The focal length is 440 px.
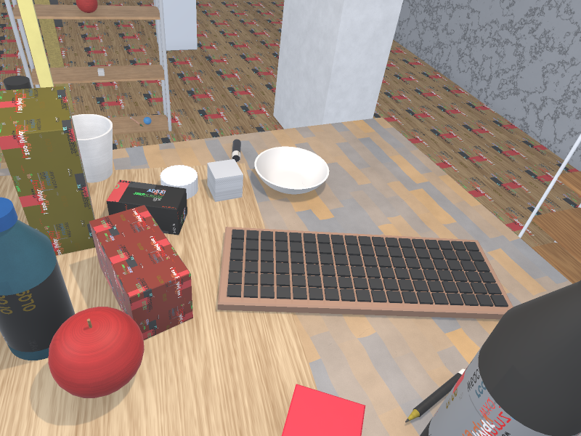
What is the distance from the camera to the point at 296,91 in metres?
2.212

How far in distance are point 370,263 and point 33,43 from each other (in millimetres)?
1579

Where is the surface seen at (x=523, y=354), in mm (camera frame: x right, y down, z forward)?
(141, 82, 264)

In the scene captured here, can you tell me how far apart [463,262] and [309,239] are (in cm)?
20.7

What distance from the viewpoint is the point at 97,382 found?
1.214 ft

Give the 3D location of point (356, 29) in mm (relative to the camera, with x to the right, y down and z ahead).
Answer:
(269, -771, 1790)

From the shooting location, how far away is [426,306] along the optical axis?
519 mm

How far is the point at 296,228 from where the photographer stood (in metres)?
0.622

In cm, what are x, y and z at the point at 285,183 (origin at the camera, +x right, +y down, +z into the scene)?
(-0.7, -5.5, 69.4)

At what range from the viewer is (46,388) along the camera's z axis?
410mm

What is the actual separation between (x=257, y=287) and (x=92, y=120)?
14.35 inches

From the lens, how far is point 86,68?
209.7 centimetres

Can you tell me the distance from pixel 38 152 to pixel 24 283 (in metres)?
0.148

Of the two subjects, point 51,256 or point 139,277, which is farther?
point 139,277

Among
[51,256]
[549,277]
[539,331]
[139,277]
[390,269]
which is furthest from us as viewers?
[549,277]

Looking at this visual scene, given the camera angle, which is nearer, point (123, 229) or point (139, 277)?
point (139, 277)

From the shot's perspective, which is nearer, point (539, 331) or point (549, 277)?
point (539, 331)

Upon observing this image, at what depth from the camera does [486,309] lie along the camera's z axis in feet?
1.728

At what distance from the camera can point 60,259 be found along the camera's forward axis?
529 millimetres

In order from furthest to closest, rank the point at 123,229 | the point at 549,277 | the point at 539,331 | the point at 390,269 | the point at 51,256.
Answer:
the point at 549,277 → the point at 390,269 → the point at 123,229 → the point at 51,256 → the point at 539,331

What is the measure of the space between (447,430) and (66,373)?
313mm

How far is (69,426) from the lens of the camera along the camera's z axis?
0.386 m

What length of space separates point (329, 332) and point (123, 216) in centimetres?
26.6
